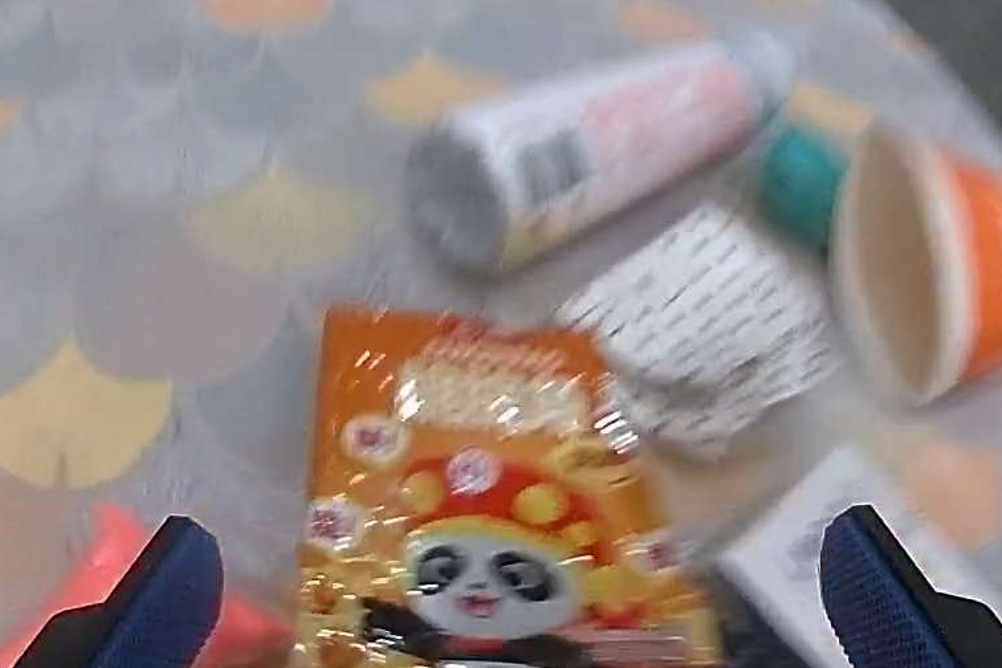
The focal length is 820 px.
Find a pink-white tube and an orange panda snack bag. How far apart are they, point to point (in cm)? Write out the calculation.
Pink-white tube: at (589, 150), depth ≈ 23.9 cm
Orange panda snack bag: at (485, 526), depth ≈ 17.4 cm
Gap in the image plane ≈ 9.8 cm
Depth gap = 23.9 - 17.4 = 6.5 cm
Distance = sqrt(gap in the image plane^2 + depth gap^2) = sqrt(9.8^2 + 6.5^2) = 11.8 cm
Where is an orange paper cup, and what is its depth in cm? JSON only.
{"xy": [974, 263], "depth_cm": 24.3}
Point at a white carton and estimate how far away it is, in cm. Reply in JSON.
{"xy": [801, 620], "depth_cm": 16.1}
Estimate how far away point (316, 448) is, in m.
0.18
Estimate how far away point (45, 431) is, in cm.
18.6
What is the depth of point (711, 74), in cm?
28.2
